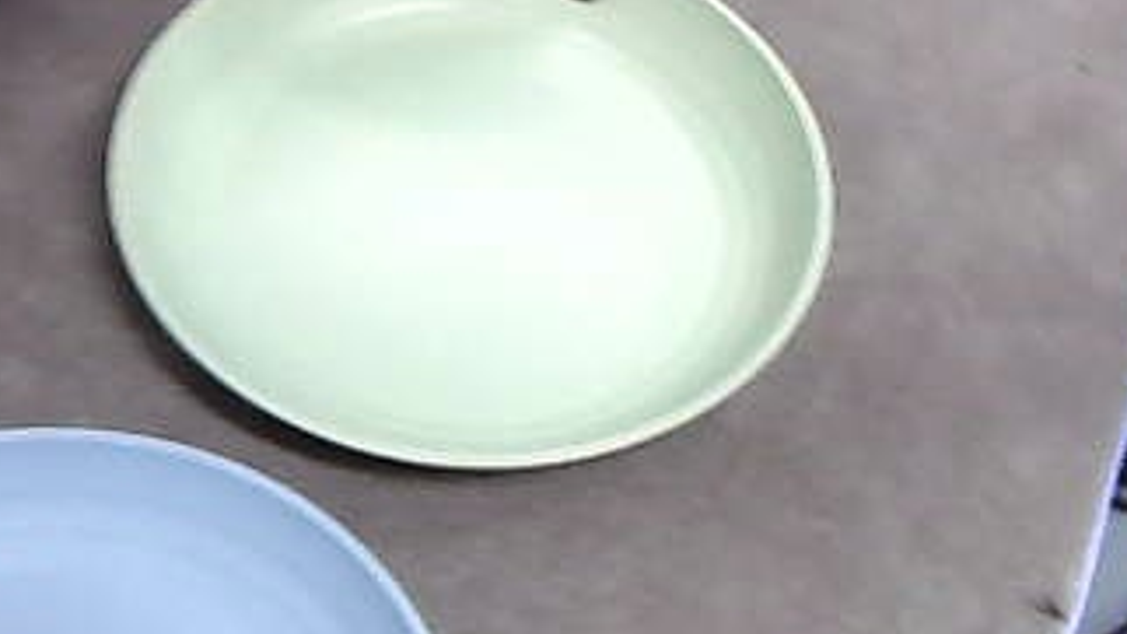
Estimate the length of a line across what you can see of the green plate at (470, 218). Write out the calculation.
Real span ≈ 20.5 cm
Edges: (110, 192), (831, 192)
Span in pixels = 831 - 110 = 721 px
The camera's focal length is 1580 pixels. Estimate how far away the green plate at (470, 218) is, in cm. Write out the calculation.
Distance = focal length * real span / span in pixels = 1580 * 20.5 / 721 = 44.9 cm
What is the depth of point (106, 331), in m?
0.434
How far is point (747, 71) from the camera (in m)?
0.498
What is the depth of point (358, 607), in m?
0.372
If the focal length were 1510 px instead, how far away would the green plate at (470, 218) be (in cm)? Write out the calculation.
Distance = focal length * real span / span in pixels = 1510 * 20.5 / 721 = 42.9 cm
